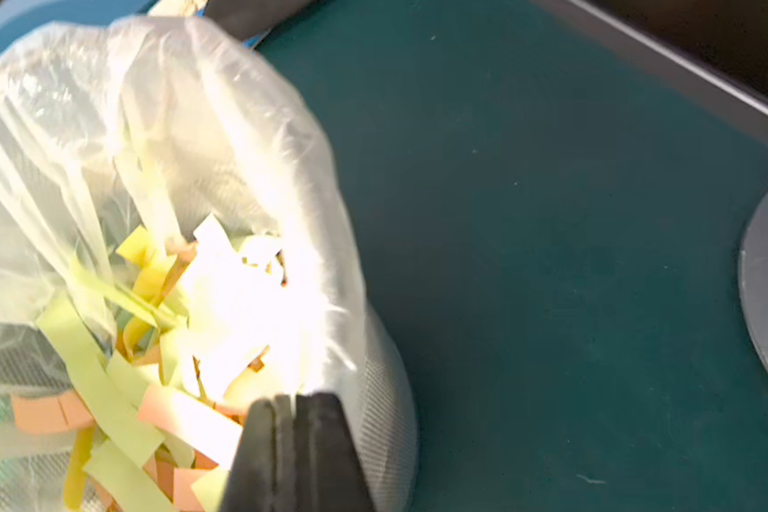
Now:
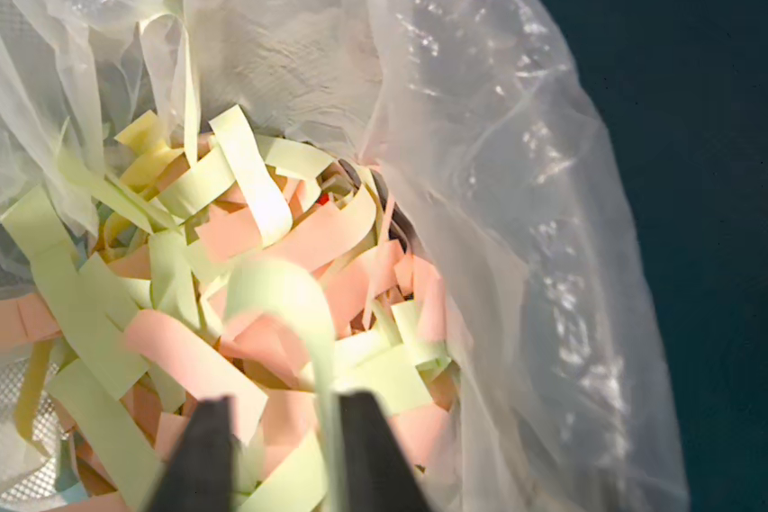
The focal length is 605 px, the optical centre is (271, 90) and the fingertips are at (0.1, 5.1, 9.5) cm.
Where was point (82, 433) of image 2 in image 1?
[119, 507]
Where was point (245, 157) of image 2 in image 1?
[223, 254]
